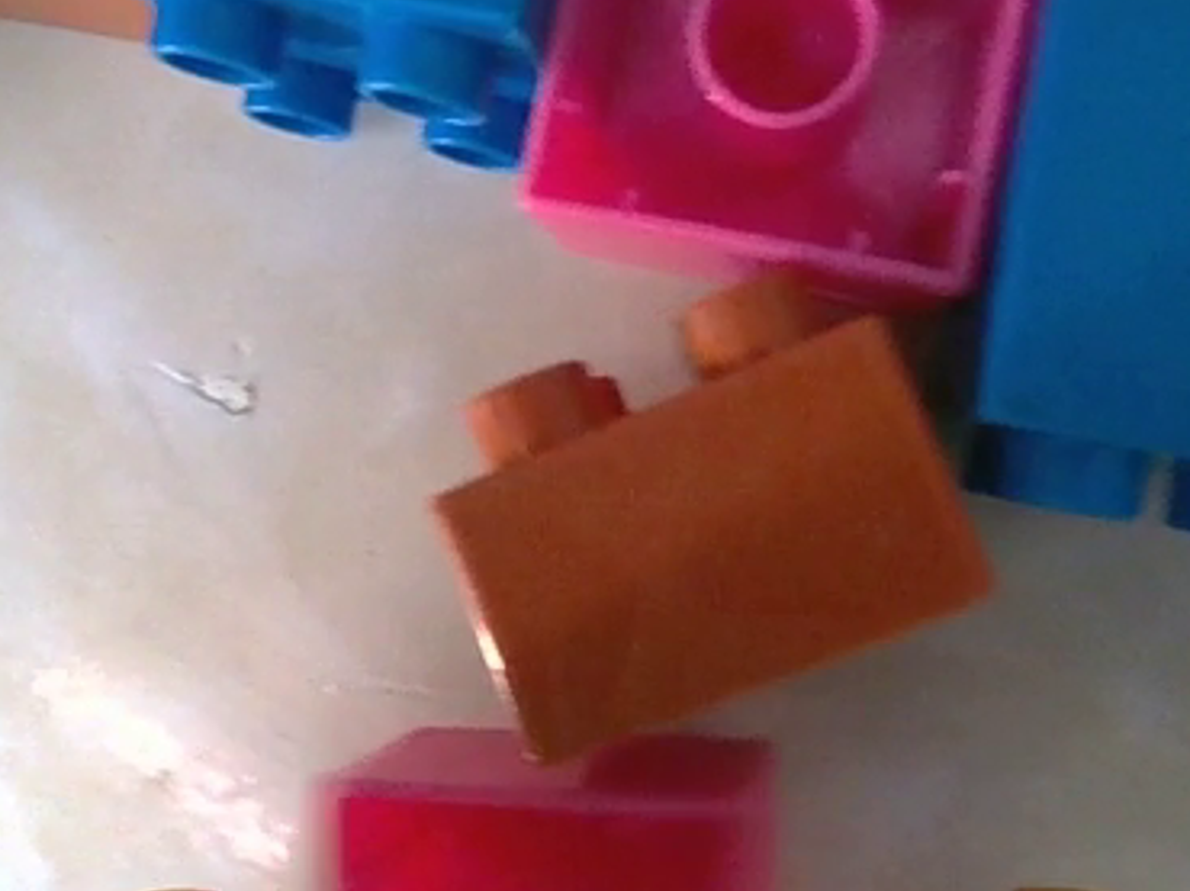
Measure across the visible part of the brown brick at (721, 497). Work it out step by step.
Actual span ≈ 3.2 cm
Endpoints: (463, 601), (929, 415)
Apparent span = √((929 − 463)² + (601 − 415)²) = 502 px
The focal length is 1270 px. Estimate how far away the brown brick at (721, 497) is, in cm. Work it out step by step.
Distance = focal length × actual span / apparent span = 1270 × 3.2 / 502 = 8.1 cm
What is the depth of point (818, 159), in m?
0.09
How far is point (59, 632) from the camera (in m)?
0.12
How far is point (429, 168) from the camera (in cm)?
11.4
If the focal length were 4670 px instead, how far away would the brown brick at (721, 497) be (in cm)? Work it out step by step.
Distance = focal length × actual span / apparent span = 4670 × 3.2 / 502 = 29.8 cm
